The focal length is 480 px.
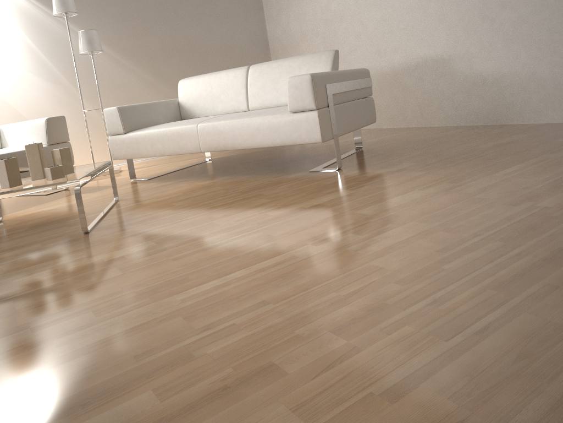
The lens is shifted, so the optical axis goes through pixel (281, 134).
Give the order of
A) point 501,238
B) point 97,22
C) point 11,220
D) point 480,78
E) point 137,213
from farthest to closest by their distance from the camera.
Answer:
point 97,22
point 480,78
point 11,220
point 137,213
point 501,238

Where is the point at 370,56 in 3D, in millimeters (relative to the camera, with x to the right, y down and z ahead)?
(865, -757, 4689)

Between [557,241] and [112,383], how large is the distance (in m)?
1.13

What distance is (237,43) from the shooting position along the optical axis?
5843 millimetres

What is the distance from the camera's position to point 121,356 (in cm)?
103

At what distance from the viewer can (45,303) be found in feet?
4.61

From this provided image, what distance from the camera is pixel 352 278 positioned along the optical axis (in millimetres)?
1240

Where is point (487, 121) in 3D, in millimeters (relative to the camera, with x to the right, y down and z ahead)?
(1615, -97, 3777)

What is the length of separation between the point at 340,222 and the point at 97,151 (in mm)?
3805

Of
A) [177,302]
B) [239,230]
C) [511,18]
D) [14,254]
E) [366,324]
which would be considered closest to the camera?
[366,324]

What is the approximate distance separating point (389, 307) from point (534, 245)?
493 millimetres

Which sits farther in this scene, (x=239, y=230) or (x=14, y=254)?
(x=14, y=254)

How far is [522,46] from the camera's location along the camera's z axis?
11.3 feet

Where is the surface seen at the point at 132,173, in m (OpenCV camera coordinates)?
(-1.16, 0.30, 3.76)

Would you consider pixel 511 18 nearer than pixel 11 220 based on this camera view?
No

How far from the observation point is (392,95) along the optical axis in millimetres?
4538

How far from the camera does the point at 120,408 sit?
84cm

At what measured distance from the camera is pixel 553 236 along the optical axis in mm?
1316

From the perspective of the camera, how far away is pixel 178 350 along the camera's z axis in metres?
1.01

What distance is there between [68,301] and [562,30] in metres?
3.29

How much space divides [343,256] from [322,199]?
2.44 feet

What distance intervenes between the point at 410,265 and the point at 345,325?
0.34 metres

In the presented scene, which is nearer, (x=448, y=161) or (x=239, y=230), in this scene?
(x=239, y=230)
